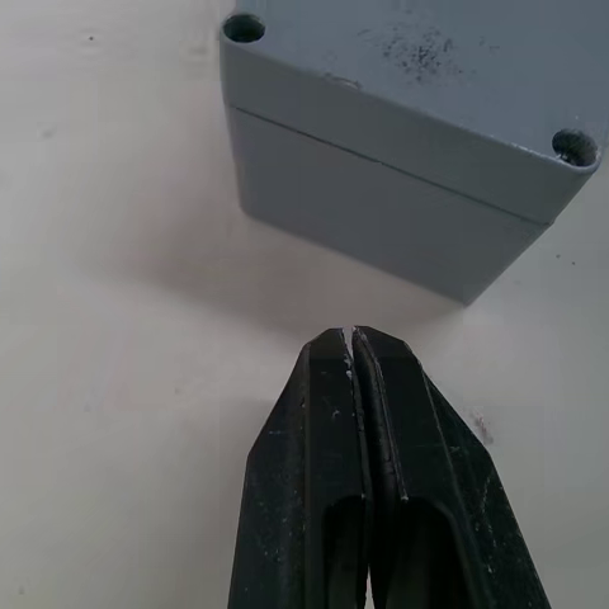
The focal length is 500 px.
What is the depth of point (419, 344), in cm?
12.6
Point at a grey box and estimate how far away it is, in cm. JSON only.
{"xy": [418, 136], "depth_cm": 8.9}
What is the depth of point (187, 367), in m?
0.119
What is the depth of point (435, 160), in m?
0.092
